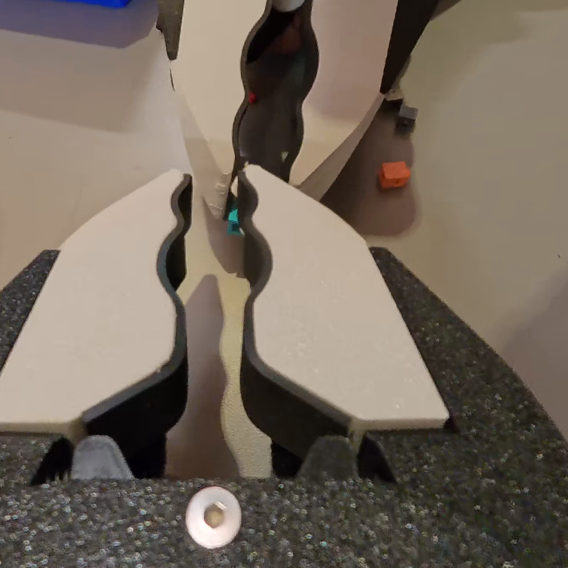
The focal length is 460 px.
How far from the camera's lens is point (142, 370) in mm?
71

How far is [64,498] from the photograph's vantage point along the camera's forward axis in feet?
0.174

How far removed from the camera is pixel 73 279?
0.273 feet

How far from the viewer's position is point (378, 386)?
75 millimetres

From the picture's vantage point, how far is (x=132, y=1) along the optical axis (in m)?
0.239

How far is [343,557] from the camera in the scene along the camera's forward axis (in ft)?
0.177

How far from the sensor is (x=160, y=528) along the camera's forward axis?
5.3 cm

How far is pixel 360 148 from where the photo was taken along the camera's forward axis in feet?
0.681
